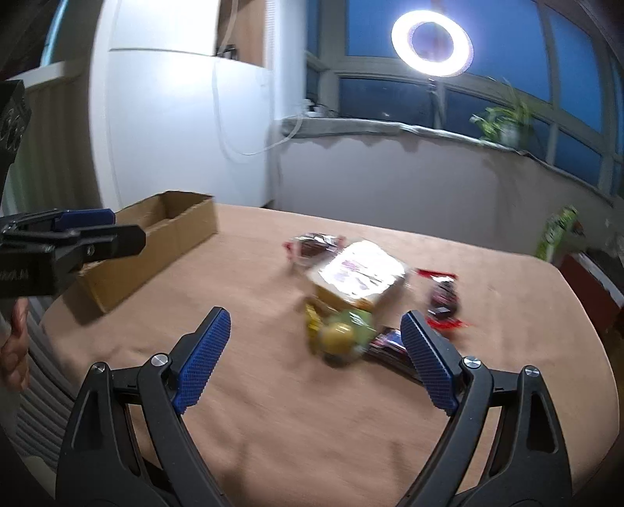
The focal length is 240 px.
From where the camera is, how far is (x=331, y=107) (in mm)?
1347

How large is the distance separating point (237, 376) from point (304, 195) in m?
0.777

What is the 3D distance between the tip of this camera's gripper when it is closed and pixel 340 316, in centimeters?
7.7

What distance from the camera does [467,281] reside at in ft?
0.916

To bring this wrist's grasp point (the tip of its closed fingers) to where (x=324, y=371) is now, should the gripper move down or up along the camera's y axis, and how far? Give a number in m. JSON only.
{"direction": "down", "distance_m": 0.065}

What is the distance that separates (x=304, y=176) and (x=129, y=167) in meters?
0.609

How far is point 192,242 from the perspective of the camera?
0.338 metres

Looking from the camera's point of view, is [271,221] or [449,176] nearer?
[271,221]

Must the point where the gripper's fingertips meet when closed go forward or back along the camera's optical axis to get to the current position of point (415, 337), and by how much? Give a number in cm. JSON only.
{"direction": "back", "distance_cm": 3.8}

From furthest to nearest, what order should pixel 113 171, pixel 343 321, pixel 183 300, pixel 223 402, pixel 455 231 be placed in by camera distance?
pixel 455 231
pixel 113 171
pixel 183 300
pixel 343 321
pixel 223 402

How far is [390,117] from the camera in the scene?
1.285 metres

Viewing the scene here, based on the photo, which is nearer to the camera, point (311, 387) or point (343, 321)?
point (311, 387)

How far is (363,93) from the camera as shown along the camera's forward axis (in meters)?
1.265

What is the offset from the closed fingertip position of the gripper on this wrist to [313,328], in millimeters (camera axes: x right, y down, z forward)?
(-1, 31, 63)

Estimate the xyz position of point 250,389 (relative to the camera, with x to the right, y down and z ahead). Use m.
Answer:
(-0.049, 0.111, 0.159)

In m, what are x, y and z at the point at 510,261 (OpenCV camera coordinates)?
(0.343, 0.026, 0.315)

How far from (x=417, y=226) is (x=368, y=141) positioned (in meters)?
0.334

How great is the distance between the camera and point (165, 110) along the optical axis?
38.2cm

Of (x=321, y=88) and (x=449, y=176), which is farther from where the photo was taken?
(x=321, y=88)

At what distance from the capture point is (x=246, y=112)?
0.646 metres

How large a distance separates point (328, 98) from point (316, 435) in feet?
5.234

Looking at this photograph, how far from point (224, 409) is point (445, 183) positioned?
0.809m

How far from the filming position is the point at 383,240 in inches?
14.76

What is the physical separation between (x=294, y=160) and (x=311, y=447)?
847mm

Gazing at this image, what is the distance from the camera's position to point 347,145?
0.750 metres

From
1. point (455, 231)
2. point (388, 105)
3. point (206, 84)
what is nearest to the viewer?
point (206, 84)

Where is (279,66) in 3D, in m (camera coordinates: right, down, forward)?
(-0.127, -0.680, 0.717)
